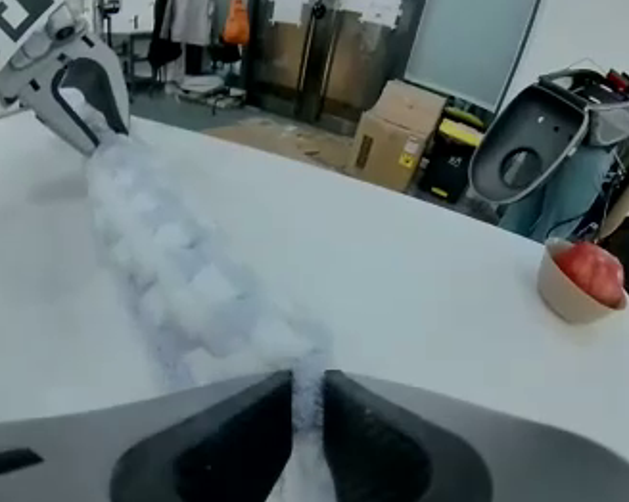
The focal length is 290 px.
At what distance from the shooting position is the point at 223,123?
8.532ft

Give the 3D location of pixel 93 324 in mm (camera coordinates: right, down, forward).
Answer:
(-140, 49, 156)

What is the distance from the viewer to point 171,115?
2.583 m

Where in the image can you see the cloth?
(298,441)

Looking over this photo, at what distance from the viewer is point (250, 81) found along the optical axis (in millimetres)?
2972

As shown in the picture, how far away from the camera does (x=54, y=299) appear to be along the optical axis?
15.8cm

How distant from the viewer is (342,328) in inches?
8.13

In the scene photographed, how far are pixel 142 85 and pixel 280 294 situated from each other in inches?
162.68

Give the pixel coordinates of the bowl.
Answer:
(587, 278)

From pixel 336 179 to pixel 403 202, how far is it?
9.9 cm

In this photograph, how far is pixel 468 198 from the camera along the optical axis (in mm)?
2309

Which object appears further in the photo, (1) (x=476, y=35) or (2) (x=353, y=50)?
(2) (x=353, y=50)

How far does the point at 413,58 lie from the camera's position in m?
2.242

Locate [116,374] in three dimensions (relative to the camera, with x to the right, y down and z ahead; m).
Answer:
(-0.111, 0.071, 0.138)

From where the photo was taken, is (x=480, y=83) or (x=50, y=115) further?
(x=480, y=83)

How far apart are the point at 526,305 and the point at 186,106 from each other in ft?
11.466

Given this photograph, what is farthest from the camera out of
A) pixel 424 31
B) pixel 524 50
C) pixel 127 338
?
pixel 424 31

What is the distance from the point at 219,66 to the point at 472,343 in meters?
3.928

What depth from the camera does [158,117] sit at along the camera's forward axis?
2.495 m
